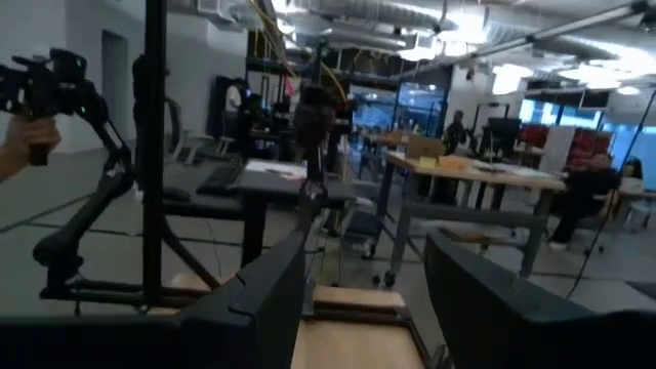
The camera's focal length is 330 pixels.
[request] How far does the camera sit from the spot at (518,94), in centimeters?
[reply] 560.0
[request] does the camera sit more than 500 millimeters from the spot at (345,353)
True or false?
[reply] True.
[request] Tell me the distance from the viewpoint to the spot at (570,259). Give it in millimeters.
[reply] 3837
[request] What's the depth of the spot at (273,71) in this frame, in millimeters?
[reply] 5498
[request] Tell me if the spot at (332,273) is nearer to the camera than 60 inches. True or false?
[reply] False.
